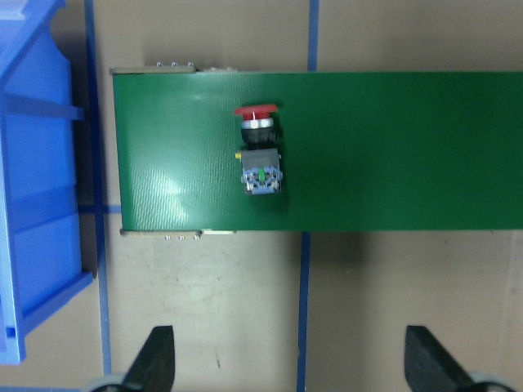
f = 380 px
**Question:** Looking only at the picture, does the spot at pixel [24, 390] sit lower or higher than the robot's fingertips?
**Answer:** lower

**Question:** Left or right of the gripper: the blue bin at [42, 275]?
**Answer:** left

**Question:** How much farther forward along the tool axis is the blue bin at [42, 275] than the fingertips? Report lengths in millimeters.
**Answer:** about 201 mm

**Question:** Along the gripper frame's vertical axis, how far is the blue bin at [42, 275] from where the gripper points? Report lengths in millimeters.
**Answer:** down by 41 mm

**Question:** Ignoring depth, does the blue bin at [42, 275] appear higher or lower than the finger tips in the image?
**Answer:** higher

